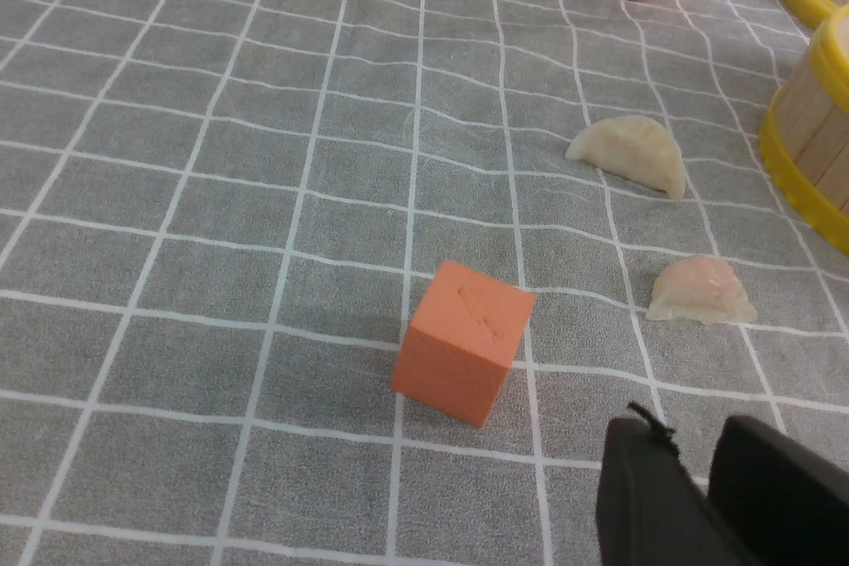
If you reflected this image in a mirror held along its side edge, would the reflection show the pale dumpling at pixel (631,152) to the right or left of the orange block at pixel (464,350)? Left
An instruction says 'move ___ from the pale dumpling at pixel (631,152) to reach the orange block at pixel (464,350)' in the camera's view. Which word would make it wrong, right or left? Right
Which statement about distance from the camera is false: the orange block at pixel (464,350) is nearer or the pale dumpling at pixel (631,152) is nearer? The pale dumpling is nearer
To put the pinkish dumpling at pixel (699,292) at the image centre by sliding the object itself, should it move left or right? Left
